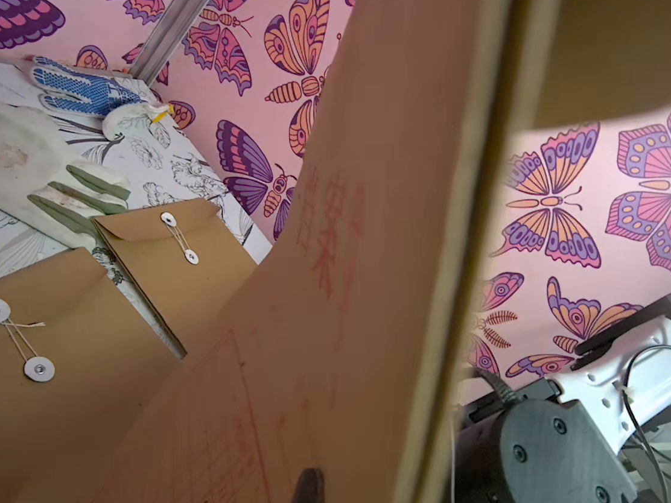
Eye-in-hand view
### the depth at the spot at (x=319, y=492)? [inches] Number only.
3.2

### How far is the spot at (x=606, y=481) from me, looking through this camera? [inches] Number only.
7.3

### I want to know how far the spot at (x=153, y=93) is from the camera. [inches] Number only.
33.4

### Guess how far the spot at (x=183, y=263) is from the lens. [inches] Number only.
22.7

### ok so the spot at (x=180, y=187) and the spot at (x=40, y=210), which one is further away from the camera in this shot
spot at (x=180, y=187)

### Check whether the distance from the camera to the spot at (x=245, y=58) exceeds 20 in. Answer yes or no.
yes

